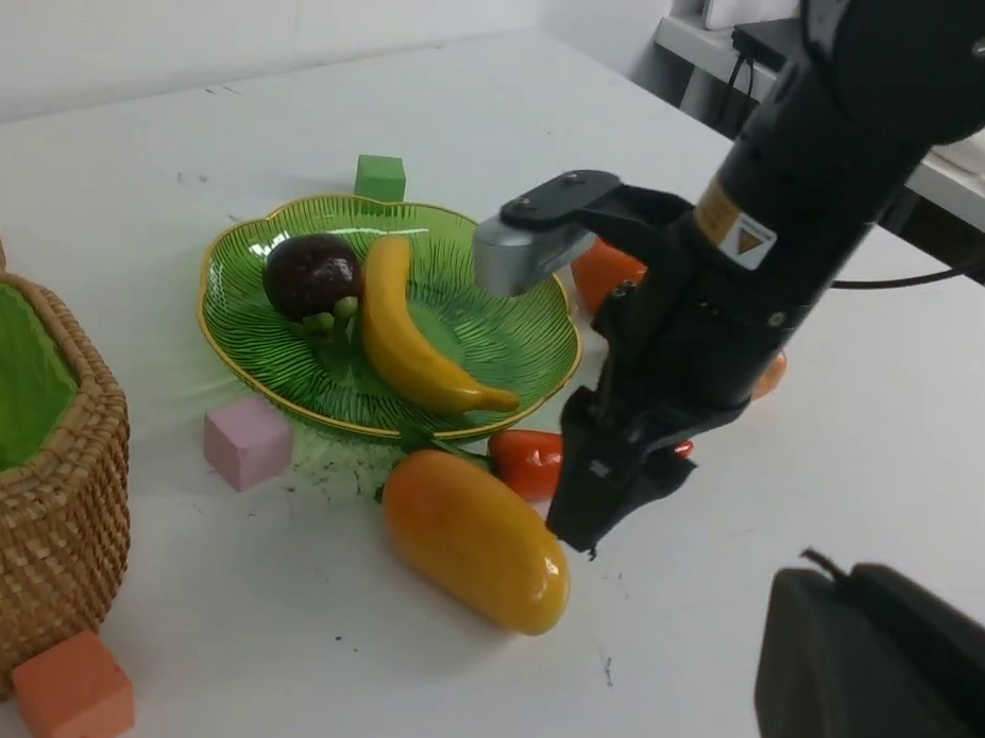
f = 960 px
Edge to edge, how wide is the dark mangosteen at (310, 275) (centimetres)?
It measures about 6.1 cm.
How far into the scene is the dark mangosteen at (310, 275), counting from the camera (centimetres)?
It's about 58.7 cm away.
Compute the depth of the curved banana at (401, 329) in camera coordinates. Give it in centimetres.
About 57.7 cm.
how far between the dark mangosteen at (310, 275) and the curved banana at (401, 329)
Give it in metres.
It's about 0.066 m.
